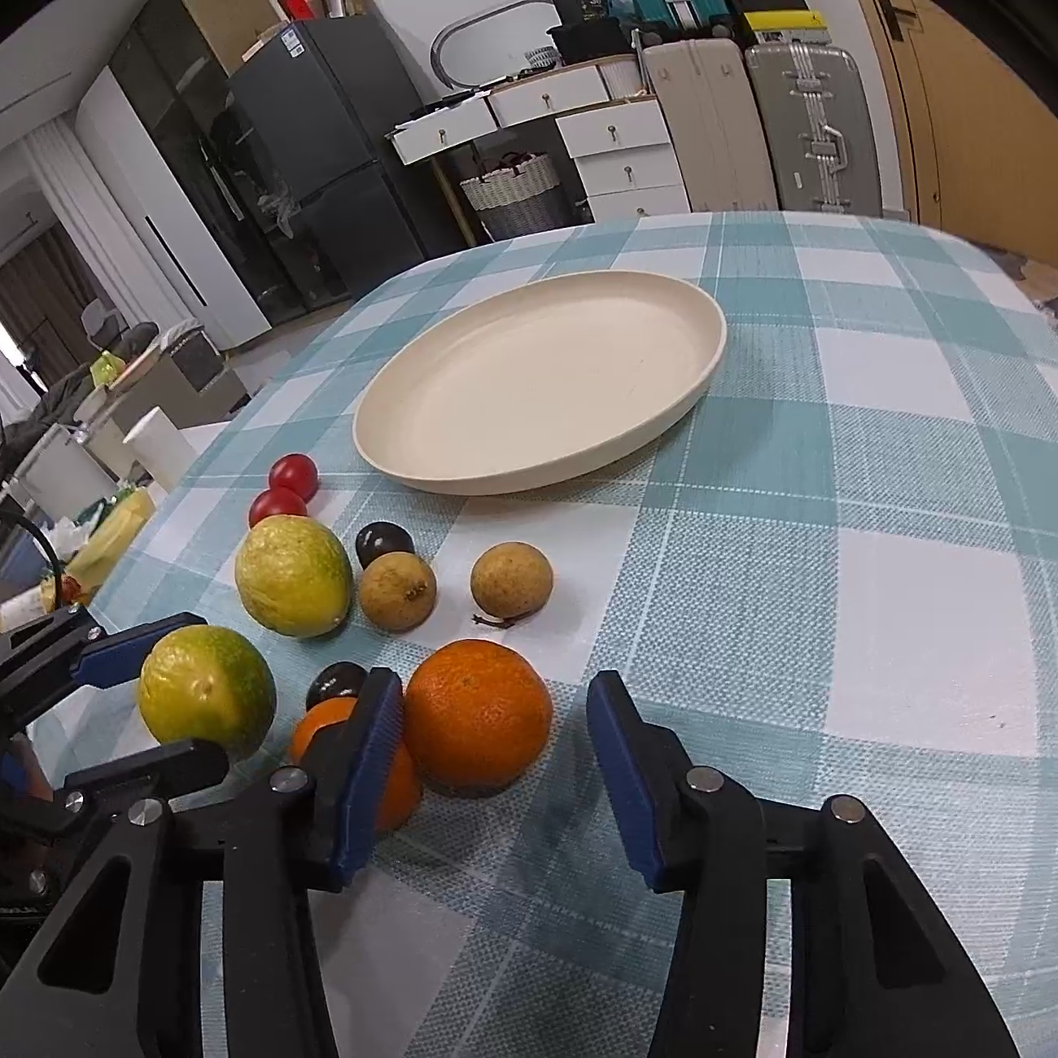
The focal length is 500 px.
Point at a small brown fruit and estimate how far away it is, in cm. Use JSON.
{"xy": [398, 585], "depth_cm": 18.7}
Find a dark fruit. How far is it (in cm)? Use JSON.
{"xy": [380, 538], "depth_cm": 21.3}
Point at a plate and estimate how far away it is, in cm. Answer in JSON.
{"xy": [548, 380], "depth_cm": 28.1}
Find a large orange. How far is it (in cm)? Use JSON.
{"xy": [479, 706], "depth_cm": 11.3}
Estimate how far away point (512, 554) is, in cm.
17.4
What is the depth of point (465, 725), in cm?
11.2
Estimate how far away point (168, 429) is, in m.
0.643
